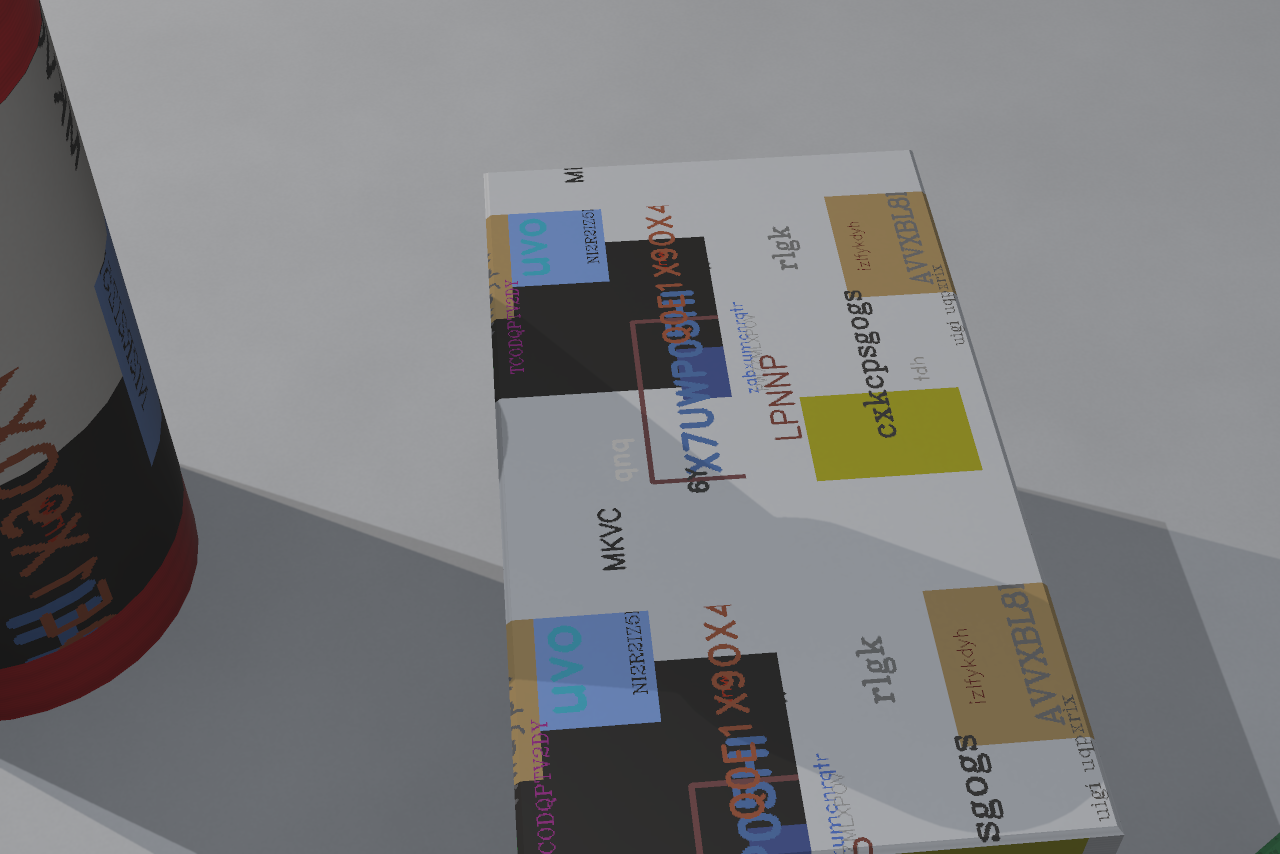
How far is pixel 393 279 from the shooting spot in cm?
37.0

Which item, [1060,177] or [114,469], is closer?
[114,469]

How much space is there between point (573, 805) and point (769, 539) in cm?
4.7

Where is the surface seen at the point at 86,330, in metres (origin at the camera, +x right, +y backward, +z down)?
(-0.084, -0.257, -0.015)

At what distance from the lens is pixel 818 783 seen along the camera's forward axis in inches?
7.99

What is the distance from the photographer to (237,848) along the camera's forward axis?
0.920ft

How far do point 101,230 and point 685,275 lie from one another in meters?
0.090

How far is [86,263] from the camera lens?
0.254m

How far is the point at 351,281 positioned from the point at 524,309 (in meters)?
0.124

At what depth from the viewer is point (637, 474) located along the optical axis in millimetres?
234

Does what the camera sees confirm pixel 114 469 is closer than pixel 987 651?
No

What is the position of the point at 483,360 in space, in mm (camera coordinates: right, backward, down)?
(-33, -355, -14)

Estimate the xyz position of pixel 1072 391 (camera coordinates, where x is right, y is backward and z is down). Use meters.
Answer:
(0.089, -0.350, -0.007)

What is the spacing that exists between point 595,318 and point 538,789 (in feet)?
0.260

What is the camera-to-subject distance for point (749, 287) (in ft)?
0.850

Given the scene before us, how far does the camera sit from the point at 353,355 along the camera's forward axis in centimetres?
35.5

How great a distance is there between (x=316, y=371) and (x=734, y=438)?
13.9cm

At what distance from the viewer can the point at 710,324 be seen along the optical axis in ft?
0.833

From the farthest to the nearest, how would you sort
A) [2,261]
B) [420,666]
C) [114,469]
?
1. [420,666]
2. [114,469]
3. [2,261]

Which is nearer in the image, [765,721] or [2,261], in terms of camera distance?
[765,721]

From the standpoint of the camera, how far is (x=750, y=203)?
27.2 cm

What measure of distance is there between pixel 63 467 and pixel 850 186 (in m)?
0.132

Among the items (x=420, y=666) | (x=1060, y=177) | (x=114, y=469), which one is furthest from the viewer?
(x=1060, y=177)
